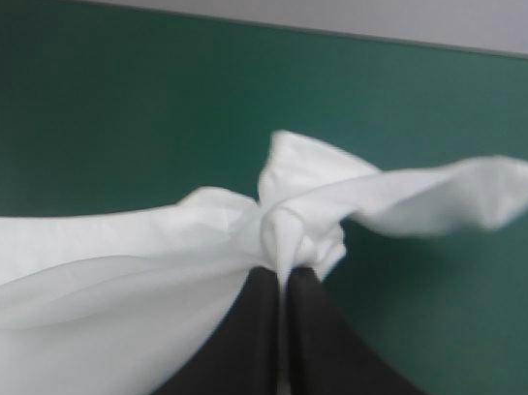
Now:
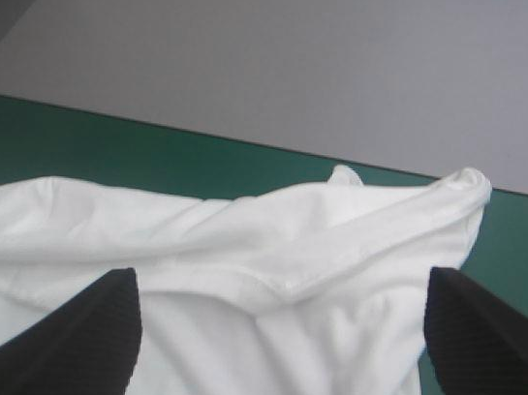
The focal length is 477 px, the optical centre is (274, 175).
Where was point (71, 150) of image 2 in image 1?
[90, 45]
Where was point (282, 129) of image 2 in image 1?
[297, 10]
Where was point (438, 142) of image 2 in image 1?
[457, 11]
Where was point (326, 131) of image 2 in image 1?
[343, 8]
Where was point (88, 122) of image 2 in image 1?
[103, 16]
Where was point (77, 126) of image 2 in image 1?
[93, 21]
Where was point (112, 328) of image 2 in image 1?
on the gripper
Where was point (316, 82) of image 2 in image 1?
out of view
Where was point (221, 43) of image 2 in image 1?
out of view
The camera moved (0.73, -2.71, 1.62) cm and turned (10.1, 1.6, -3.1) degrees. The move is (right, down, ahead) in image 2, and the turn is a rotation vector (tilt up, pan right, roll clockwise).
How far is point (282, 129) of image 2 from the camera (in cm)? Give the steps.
Match in image 1: (297, 10)
Lens distortion: small
With the camera's turn undone = (297, 10) rotated by (-10.1, -1.6, 3.1) degrees = (289, 101)
Parallax in y = 101 - 129 = -28 px
Pixels from centre = 101 - 175 = -74 px
Depth = (focal length * move down - pixels from centre * move ahead) / parallax = (477 * (-2.71) - (-74) * 1.62) / (-28) = (-1292.67 - (-119.88)) / (-28) = -1172.79 / (-28) = 41.9 cm
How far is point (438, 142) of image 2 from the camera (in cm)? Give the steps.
Match in image 1: (457, 11)
Lens distortion: small
With the camera's turn undone = (457, 11) rotated by (-10.1, -1.6, 3.1) degrees = (441, 111)
Parallax in y = 111 - 142 = -31 px
Pixels from centre = 111 - 175 = -64 px
Depth = (focal length * move down - pixels from centre * move ahead) / parallax = (477 * (-2.71) - (-64) * 1.62) / (-31) = (-1292.67 - (-103.68)) / (-31) = -1188.99 / (-31) = 38.4 cm
